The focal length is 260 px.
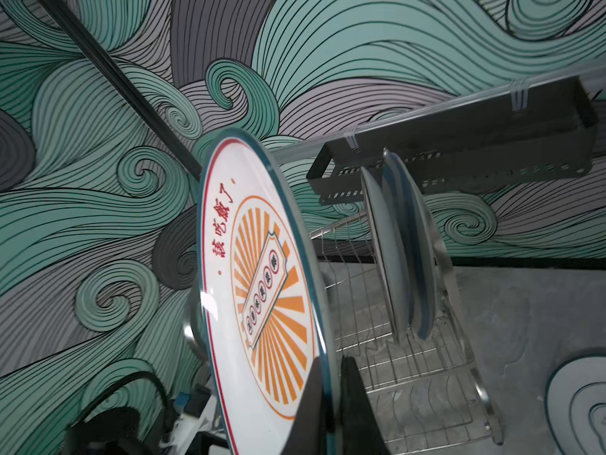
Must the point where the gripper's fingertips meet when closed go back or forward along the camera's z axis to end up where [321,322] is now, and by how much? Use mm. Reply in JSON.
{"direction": "back", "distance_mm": 17}

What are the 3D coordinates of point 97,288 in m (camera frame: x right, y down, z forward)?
(-0.478, 0.134, 0.669)

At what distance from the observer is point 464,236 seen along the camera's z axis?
60.1cm

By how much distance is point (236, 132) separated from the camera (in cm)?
13.5

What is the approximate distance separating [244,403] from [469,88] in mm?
495

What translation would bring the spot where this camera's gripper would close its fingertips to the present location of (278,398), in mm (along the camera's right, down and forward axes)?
(-24, 46, 62)

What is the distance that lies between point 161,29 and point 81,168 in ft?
1.133

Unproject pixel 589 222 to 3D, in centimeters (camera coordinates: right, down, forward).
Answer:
(57.0, -1.0, 44.1)

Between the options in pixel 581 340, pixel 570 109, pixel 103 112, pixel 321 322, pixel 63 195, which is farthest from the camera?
pixel 103 112

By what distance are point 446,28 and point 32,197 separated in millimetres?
826

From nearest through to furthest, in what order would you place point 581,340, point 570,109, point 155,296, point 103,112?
point 570,109 < point 581,340 < point 103,112 < point 155,296

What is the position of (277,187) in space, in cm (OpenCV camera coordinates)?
(-0.8, -1.3, 9.1)

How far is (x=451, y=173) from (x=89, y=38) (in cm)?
83.7

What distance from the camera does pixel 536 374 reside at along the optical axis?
411 mm

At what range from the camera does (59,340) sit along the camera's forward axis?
62.0 centimetres

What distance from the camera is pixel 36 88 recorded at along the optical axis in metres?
0.605

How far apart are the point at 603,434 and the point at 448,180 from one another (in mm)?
422

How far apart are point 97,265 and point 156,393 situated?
35.8cm

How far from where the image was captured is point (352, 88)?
1.546 feet

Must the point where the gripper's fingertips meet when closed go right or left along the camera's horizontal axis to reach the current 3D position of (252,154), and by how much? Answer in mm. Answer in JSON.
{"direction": "left", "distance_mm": 33}

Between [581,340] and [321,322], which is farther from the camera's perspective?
[581,340]

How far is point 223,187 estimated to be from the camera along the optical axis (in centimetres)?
17.9

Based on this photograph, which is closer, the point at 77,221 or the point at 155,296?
the point at 77,221

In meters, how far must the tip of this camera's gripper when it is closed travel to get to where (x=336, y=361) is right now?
0.019

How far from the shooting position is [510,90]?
33.4 centimetres

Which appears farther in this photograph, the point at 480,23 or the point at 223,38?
the point at 223,38

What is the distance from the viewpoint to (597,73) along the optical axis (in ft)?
0.912
